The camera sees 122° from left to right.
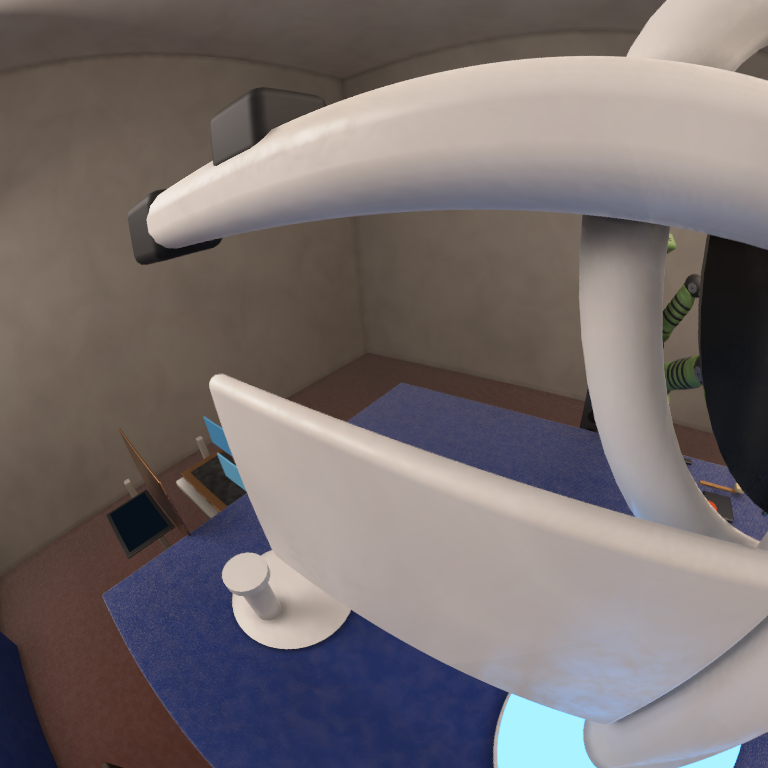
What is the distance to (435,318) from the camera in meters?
3.527

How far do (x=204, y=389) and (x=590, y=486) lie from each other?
270.1cm

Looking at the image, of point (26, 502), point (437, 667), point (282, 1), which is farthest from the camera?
point (26, 502)

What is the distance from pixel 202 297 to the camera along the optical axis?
2.472 m

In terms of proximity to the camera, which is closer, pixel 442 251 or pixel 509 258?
pixel 509 258

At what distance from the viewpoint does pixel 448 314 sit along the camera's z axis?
3.418 m

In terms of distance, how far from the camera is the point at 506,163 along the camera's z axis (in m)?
0.208

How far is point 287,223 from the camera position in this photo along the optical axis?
411 millimetres

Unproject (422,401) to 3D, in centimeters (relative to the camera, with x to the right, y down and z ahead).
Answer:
(18.1, 8.2, 168.6)

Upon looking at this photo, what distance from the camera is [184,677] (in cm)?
56.9

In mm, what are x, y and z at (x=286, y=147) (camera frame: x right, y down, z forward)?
(-101, -245, 308)

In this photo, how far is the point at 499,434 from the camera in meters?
1.396

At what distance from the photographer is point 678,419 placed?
7.764 ft

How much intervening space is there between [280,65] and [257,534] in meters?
3.613

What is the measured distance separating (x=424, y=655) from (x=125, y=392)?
2479 mm

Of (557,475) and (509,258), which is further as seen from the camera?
(509,258)

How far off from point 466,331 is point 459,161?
3254 millimetres

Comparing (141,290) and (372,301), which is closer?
(141,290)

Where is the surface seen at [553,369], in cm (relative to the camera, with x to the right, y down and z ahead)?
(151.5, -13.0, 297.9)

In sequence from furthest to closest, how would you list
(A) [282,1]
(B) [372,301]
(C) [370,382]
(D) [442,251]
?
(B) [372,301]
(C) [370,382]
(D) [442,251]
(A) [282,1]

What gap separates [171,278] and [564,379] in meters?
3.315

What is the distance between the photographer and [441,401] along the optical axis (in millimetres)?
1671

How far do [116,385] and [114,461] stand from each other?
573 millimetres
